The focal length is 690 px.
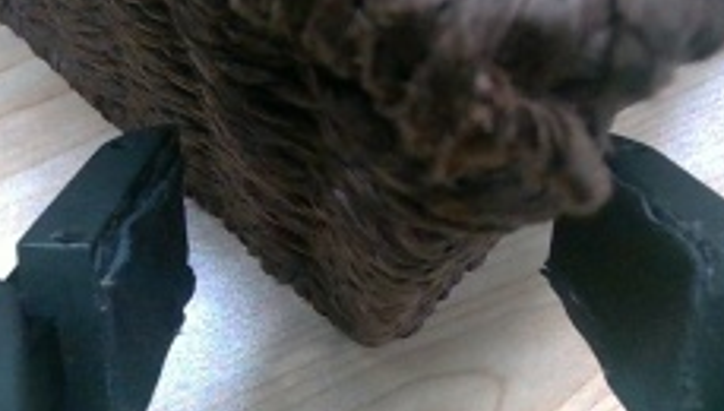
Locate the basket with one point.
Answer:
[339, 45]

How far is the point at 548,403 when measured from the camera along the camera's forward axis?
148 mm

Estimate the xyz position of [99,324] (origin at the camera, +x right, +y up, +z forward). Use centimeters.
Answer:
(-2.9, -1.3, 7.5)

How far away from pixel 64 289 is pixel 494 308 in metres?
0.103

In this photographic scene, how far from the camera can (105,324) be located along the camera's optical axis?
0.246ft

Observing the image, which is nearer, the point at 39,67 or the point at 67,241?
the point at 67,241

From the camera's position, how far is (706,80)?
177 millimetres

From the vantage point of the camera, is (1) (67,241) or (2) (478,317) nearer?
(1) (67,241)

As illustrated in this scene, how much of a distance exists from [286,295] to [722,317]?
95 mm

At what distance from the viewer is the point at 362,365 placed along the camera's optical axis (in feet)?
0.489

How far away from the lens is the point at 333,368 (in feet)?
0.487

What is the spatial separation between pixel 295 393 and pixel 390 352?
0.022 metres

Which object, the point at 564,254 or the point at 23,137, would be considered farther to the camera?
the point at 23,137

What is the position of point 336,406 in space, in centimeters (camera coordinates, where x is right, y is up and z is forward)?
(-0.6, -4.2, 14.6)

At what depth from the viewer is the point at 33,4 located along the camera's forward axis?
0.466ft

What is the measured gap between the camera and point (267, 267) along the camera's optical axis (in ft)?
0.500

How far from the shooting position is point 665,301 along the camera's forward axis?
0.082m
